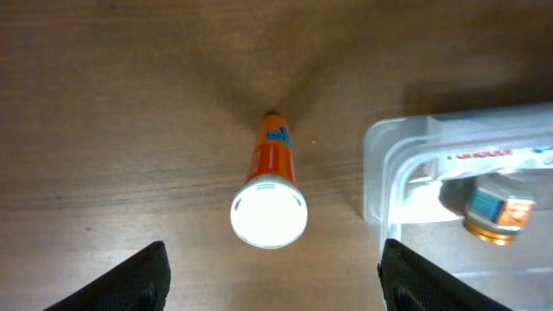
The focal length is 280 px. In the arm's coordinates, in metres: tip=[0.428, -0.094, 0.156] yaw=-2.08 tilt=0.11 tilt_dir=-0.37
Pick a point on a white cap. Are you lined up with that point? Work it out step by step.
White cap: at (270, 207)
Where the gripper would land: (276, 207)
Gap right in the picture: about -0.003 m
Gap up in the picture: about -0.001 m
Picture right, in the arm's axes = (cos(yaw), sin(yaw)) = (cos(-2.08), sin(-2.08)) = (-0.487, -0.873)
Picture up, in the arm's axes = (-sin(yaw), cos(yaw)) = (0.873, -0.487)
Move = gap right * picture right + gap up * picture up = -0.003 * (-0.487, -0.873) + (-0.001) * (0.873, -0.487) = (0.001, 0.003) m
New position = tip + move = (0.428, -0.094) + (0.001, 0.003) = (0.429, -0.091) m
Distance to move = sqrt(0.001^2 + 0.003^2) = 0.003 m
Lined up (within 0.02 m)? 0.003 < 0.02, so yes
